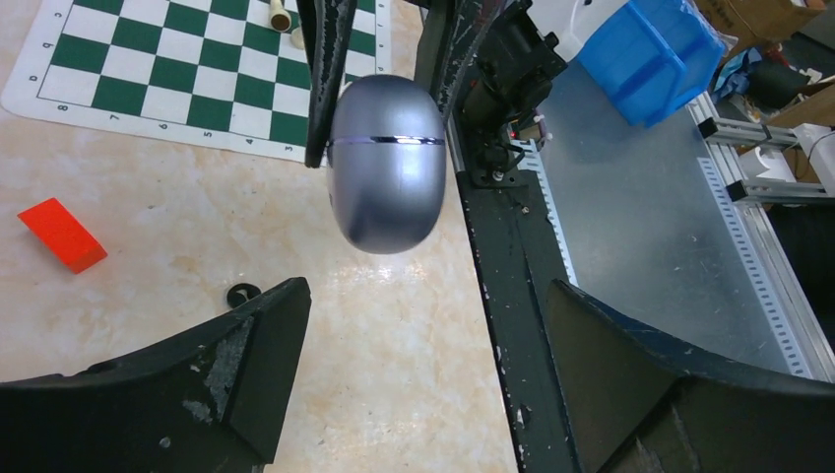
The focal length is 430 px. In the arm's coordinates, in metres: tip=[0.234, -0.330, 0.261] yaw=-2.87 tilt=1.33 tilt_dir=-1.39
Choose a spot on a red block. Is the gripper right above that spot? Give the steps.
Red block: at (61, 236)
Spot straight below the gripper: (325, 377)
Error right in the picture ≈ -0.203 m
Error up in the picture ≈ 0.084 m
Picture right, in the arm's axes = (cos(yaw), sin(yaw)) = (cos(-2.87), sin(-2.87)) = (-0.963, -0.268)
Picture up, in the arm's axes = (-sin(yaw), cos(yaw)) = (0.268, -0.963)
Move = error right × picture right + error up × picture up = -0.203 × (-0.963, -0.268) + 0.084 × (0.268, -0.963) = (0.218, -0.026) m
Target = tip + move = (0.234, -0.330) + (0.218, -0.026) = (0.452, -0.356) m
Length of the move = √(0.218² + (-0.026)²) = 0.220 m
Lined up (within 0.02 m)? 0.220 ≥ 0.02, so no
